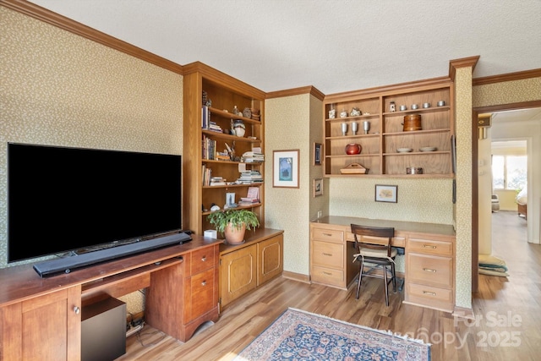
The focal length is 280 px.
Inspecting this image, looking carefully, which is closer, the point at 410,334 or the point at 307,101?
the point at 410,334

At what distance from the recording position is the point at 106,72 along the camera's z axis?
2391 mm

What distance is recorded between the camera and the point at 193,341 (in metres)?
2.39

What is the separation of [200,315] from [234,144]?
213 cm

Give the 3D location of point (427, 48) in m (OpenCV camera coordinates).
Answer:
(1.42, -1.20, 2.57)

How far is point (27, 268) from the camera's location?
187 cm

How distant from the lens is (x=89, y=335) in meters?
1.99

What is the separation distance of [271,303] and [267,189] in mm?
1556

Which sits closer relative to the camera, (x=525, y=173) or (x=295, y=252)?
(x=295, y=252)

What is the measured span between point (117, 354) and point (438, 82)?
13.8 ft

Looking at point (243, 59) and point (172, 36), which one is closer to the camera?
point (172, 36)

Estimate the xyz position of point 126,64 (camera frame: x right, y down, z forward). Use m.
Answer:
(-1.29, -1.04, 2.53)

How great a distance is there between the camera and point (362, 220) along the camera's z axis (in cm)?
392

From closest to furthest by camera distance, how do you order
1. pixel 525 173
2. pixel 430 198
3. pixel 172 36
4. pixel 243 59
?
pixel 172 36, pixel 243 59, pixel 430 198, pixel 525 173

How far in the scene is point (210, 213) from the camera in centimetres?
320

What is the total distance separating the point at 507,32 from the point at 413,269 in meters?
2.35

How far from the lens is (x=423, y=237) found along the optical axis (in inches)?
122

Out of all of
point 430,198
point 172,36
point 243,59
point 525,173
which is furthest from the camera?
point 525,173

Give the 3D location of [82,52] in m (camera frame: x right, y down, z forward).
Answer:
(-1.49, -1.01, 2.24)

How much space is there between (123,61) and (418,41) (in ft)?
8.49

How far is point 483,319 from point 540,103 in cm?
244

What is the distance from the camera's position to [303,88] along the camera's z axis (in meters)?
3.70

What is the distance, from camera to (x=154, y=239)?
244 centimetres
